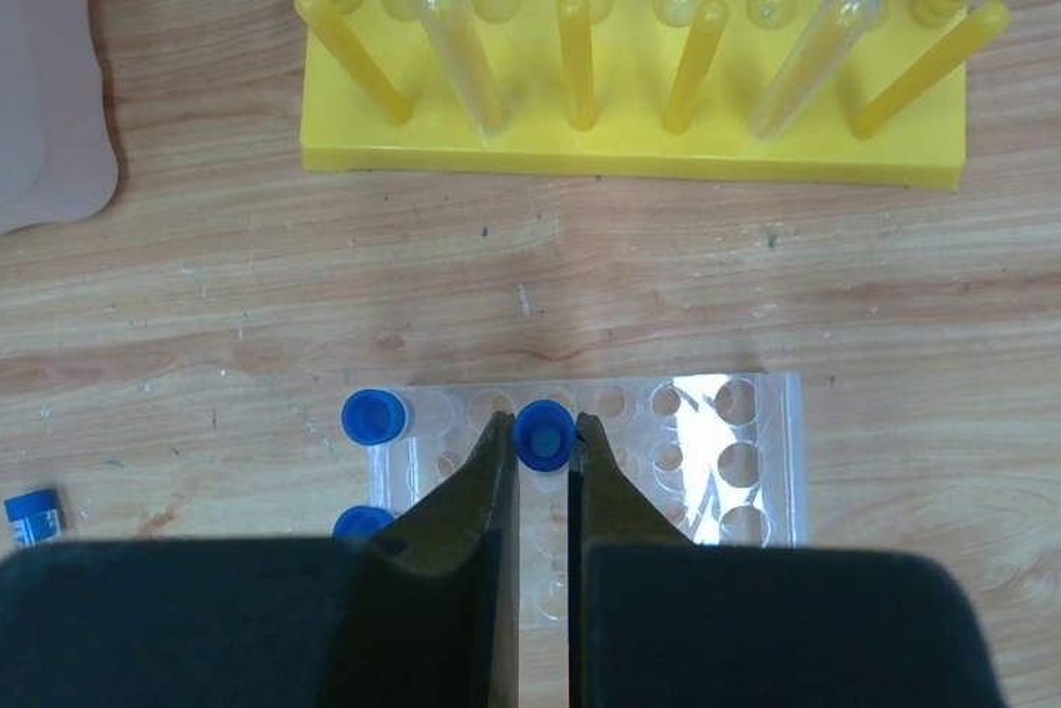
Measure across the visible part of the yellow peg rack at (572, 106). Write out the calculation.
Real span ≈ 22.7 cm
Opposite edges: (304, 94), (964, 94)
Apparent span = 964 − 304 = 660 px
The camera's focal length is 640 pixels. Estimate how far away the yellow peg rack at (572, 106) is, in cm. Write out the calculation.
Distance = focal length × real span ÷ apparent span = 640 × 22.7 ÷ 660 = 22.0 cm
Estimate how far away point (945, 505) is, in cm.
22.1
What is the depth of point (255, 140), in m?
0.23
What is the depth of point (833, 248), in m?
0.23
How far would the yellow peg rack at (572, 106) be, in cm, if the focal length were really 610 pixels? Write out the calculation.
Distance = focal length × real span ÷ apparent span = 610 × 22.7 ÷ 660 = 21.0 cm
